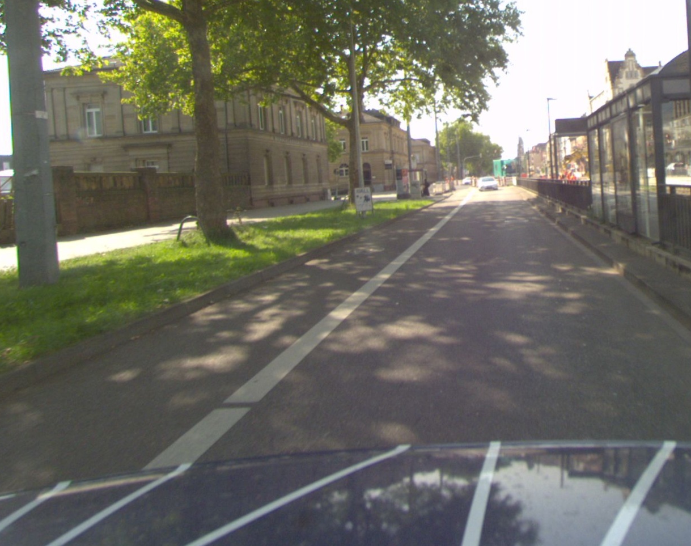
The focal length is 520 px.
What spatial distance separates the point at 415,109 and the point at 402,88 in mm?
2225

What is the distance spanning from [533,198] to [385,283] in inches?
870

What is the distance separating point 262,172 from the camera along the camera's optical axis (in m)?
37.2

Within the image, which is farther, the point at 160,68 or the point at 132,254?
the point at 160,68

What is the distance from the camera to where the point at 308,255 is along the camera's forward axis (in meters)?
11.5

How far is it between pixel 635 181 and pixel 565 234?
16.2 ft

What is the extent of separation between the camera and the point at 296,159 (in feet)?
140

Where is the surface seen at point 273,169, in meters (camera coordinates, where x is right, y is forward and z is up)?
(-4.69, 38.92, 7.39)

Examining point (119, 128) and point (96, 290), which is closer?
point (96, 290)

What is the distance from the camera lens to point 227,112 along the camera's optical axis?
3562 cm

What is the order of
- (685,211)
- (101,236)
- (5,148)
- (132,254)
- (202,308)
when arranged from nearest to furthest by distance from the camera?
(685,211)
(202,308)
(5,148)
(132,254)
(101,236)

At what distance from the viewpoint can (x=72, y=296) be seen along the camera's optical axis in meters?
9.30

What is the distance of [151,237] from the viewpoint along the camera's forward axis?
20403 mm

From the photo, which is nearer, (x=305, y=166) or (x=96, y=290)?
(x=96, y=290)

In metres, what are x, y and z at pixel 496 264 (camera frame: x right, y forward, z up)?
(2.76, 9.22, 0.11)

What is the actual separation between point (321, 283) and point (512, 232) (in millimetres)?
7090

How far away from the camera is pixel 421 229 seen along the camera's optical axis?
16263 mm

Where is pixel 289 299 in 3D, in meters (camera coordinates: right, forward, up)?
(-0.69, 8.09, -0.34)

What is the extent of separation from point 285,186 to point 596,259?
112 feet

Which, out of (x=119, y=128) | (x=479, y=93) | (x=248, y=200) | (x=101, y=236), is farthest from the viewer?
(x=119, y=128)

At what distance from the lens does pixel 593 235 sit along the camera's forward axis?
35.9 feet

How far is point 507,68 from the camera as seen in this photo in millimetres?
21905

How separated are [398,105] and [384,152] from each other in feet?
136
